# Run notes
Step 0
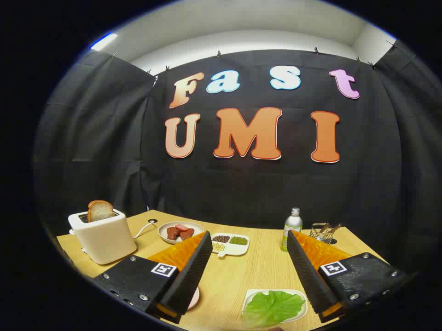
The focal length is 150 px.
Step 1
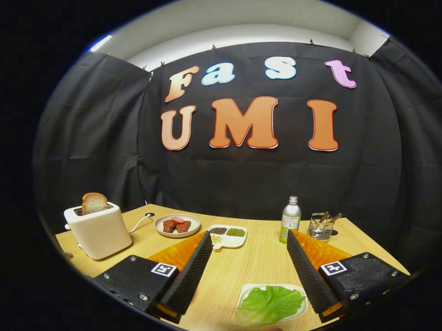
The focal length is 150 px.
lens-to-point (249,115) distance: 73cm
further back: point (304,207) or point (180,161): point (180,161)
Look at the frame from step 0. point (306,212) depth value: 64cm
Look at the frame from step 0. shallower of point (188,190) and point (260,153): point (260,153)
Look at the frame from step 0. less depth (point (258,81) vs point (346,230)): point (346,230)
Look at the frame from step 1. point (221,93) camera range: 81cm
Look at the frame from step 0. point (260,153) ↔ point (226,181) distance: 25cm
